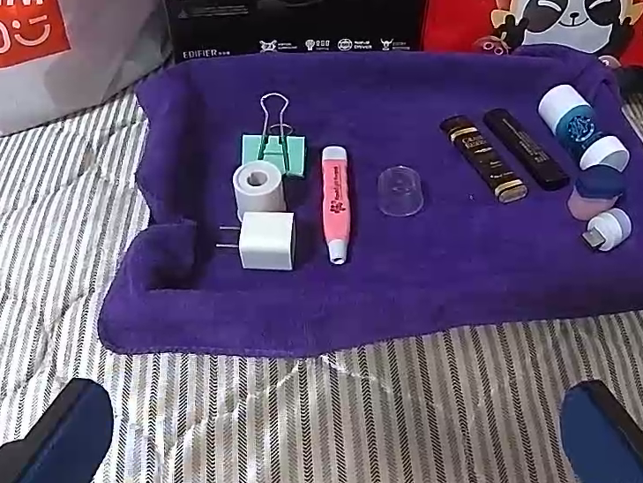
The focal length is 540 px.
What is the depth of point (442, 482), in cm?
23.9
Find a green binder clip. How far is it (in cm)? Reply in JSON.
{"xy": [273, 147], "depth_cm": 34.8}
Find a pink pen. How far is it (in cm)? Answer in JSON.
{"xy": [338, 204], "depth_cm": 32.5}
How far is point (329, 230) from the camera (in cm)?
31.5
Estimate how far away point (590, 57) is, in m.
0.392
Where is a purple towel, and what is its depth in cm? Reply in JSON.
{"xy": [417, 288], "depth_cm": 26.5}
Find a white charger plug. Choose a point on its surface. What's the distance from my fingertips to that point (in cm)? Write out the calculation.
Where the fingertips would meet: pixel (335, 370), depth ~ 13.1 cm
White charger plug: pixel (267, 241), depth ~ 29.1 cm
Ahead = object depth - fingertip depth = 29.1 - 13.1 = 16.0 cm
Right of the fingertips ~ -3.7 cm
Down from the fingertips ~ -2.8 cm
Distance = sqrt(ahead**2 + right**2 + down**2) = sqrt(16.0**2 + (-3.7)**2 + (-2.8)**2) = 16.7 cm
